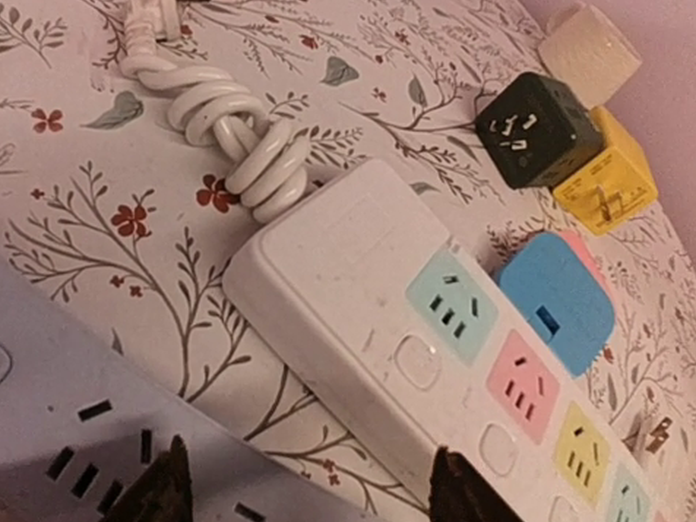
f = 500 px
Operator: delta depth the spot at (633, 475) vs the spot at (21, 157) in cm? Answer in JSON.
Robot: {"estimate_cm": 5.0}
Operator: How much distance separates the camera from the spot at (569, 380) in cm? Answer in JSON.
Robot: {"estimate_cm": 18.9}
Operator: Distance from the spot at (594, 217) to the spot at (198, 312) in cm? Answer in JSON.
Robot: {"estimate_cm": 29.5}
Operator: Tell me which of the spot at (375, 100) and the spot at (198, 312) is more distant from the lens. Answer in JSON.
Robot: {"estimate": "spot at (375, 100)"}
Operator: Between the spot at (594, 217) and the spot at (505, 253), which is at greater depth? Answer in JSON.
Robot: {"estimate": "spot at (594, 217)"}
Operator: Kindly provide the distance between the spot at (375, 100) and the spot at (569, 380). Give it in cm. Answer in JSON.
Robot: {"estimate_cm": 17.4}
